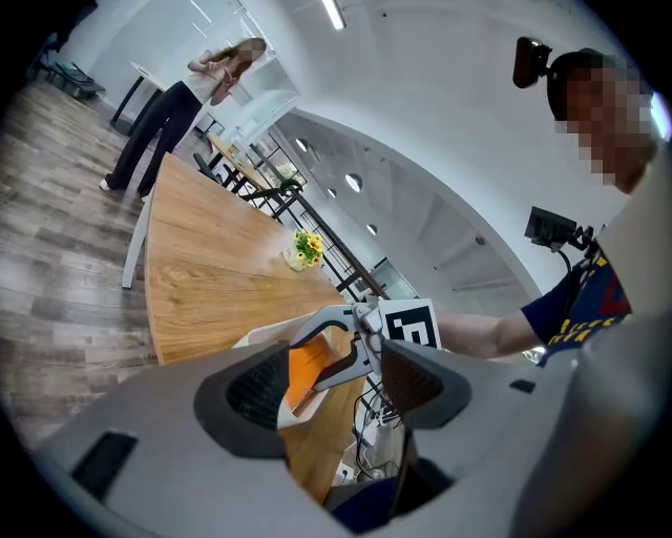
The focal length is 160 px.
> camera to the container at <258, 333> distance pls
About 17 cm
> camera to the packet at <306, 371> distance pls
About 19 cm
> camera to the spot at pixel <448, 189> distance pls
About 124 cm
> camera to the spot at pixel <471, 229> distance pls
About 292 cm
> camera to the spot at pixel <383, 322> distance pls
About 18 cm
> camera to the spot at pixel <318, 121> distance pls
About 219 cm
